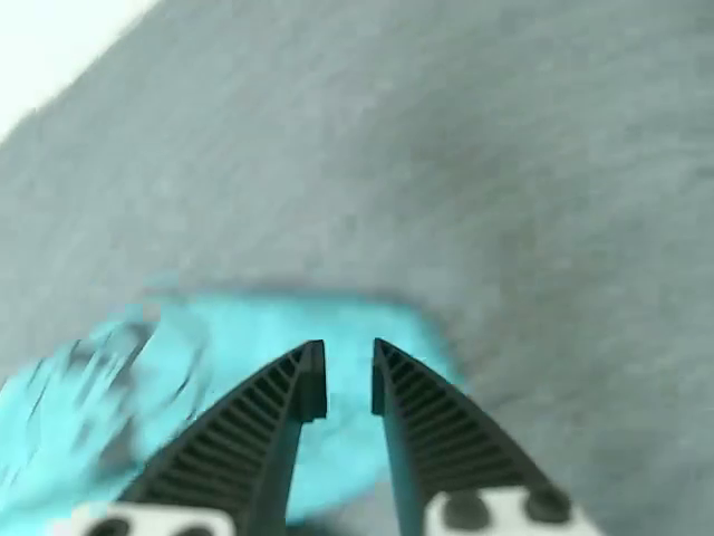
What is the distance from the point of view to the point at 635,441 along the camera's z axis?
25.8 cm

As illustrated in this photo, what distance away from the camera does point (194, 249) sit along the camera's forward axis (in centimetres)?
33.0

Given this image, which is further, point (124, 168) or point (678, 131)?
point (124, 168)

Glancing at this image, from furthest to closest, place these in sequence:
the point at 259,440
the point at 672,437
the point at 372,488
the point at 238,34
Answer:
the point at 238,34 → the point at 372,488 → the point at 672,437 → the point at 259,440

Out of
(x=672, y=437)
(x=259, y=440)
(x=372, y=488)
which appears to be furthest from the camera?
(x=372, y=488)

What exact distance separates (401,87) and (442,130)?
38 millimetres

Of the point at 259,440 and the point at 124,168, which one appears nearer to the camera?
the point at 259,440

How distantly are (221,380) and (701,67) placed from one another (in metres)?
0.324

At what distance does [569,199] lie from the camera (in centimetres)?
27.6

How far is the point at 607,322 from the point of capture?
266 millimetres

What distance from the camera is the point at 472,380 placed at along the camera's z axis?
0.917ft

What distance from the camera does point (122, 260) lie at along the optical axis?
0.342m

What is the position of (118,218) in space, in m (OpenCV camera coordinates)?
(-0.162, -0.035, 0.346)

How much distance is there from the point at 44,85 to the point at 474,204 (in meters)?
0.316

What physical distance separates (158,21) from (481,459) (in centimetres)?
37.3

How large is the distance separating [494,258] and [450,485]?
0.703ft

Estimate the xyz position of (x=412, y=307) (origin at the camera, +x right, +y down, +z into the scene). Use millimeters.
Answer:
(33, 22, 291)

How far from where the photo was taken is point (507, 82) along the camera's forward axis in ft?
0.951

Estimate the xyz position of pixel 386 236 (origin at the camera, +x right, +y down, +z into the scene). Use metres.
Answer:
(0.019, -0.020, 0.299)

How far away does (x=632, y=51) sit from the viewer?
0.275m

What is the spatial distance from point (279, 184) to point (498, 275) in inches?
5.72

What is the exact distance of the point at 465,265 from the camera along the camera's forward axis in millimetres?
286
